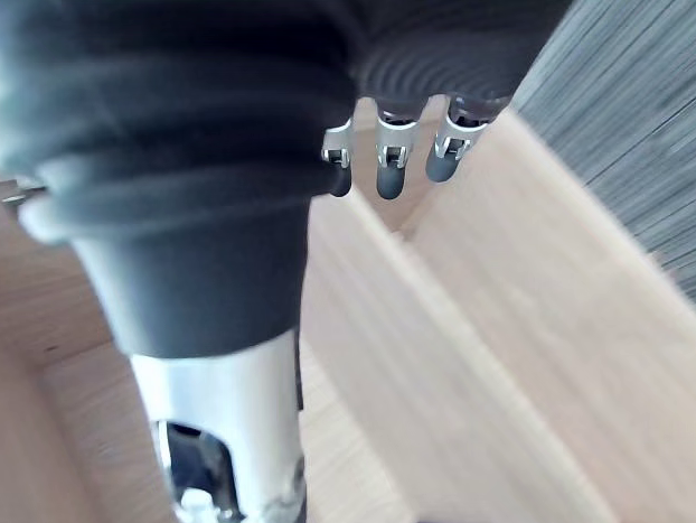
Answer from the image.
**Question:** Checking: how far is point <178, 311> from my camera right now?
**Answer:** 5.6 centimetres

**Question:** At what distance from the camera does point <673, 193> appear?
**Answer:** 53.1 centimetres

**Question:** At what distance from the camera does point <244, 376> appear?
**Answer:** 6.1 centimetres

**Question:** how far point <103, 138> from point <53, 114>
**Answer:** 0.6 centimetres

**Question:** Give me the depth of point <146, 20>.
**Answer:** 4.2 centimetres

